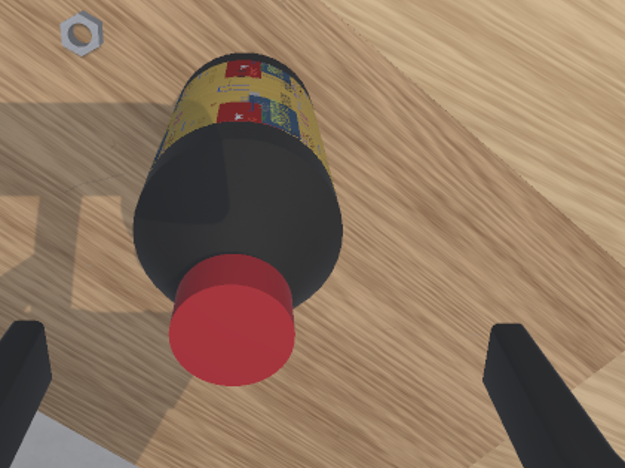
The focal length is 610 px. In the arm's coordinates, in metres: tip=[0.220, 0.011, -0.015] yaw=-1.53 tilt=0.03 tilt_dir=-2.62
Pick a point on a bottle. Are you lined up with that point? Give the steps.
Bottle: at (238, 217)
Spot straight below the gripper: (264, 230)
Offset right in the picture ~ -0.007 m
Offset up in the picture ~ 0.003 m
Picture right, in the arm's axes = (cos(yaw), sin(yaw)) = (cos(-1.53), sin(-1.53)) = (0.041, -0.999)
Picture up, in the arm's axes = (-sin(yaw), cos(yaw)) = (0.999, 0.041)
Move = offset right * picture right + offset up * picture up = -0.007 * (0.041, -0.999) + 0.003 * (0.999, 0.041) = (0.003, 0.007) m
Goal = tip + move = (0.220, 0.011) + (0.003, 0.007) = (0.223, 0.018) m
Distance to move = sqrt(0.003**2 + 0.007**2) = 0.008 m
Lined up (within 0.02 m)? 0.008 < 0.02, so yes
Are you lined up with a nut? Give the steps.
Nut: at (72, 39)
Spot straight below the gripper: (264, 230)
Offset right in the picture ~ -0.082 m
Offset up in the picture ~ 0.024 m
Picture right, in the arm's axes = (cos(yaw), sin(yaw)) = (cos(-1.53), sin(-1.53)) = (0.041, -0.999)
Picture up, in the arm's axes = (-sin(yaw), cos(yaw)) = (0.999, 0.041)
Move = offset right * picture right + offset up * picture up = -0.082 * (0.041, -0.999) + 0.024 * (0.999, 0.041) = (0.021, 0.083) m
Goal = tip + move = (0.220, 0.011) + (0.021, 0.083) = (0.241, 0.094) m
Distance to move = sqrt(0.021**2 + 0.083**2) = 0.086 m
Lined up (within 0.02 m)? 0.086 >= 0.02, so no
